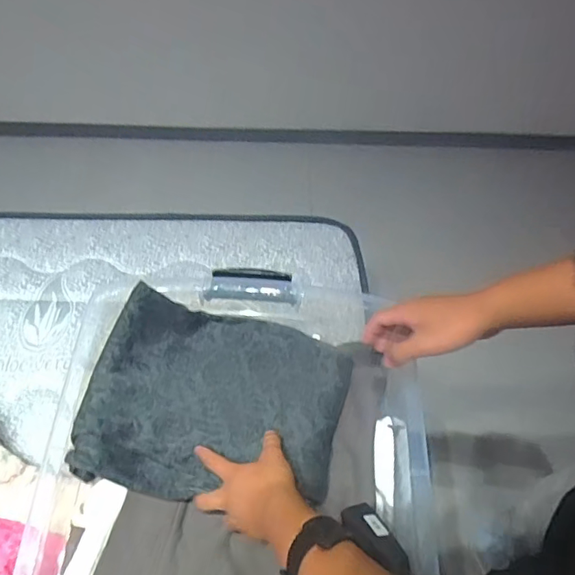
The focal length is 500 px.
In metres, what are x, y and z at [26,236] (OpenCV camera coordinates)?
(-0.569, -0.109, 1.059)

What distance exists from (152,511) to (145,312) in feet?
0.798

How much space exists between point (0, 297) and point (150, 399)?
1.828 feet

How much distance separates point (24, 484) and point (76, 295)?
1.277 ft

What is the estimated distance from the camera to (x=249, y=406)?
0.620 metres

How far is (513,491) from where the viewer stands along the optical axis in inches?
50.90

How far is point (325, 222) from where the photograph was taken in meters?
1.139

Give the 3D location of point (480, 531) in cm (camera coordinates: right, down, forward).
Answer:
(47.1, 60.2, 121.8)

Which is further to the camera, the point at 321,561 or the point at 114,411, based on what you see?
the point at 114,411

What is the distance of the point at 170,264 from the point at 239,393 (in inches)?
18.91

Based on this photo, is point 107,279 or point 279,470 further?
point 107,279

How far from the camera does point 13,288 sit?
978 millimetres

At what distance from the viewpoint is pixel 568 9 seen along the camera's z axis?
0.663m

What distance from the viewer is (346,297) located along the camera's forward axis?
1020 millimetres

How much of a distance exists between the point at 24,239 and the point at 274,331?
685 millimetres

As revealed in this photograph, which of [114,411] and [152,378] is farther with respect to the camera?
[152,378]

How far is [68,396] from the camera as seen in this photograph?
34.63 inches

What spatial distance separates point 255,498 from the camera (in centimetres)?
48.8

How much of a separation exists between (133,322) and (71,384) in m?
0.357

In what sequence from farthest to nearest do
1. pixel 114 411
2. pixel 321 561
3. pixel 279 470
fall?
pixel 114 411
pixel 279 470
pixel 321 561

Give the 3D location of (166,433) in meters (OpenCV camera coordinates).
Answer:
(-0.149, 0.179, 0.590)

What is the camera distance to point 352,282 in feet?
3.422

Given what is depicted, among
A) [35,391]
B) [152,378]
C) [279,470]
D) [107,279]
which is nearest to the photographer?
[279,470]
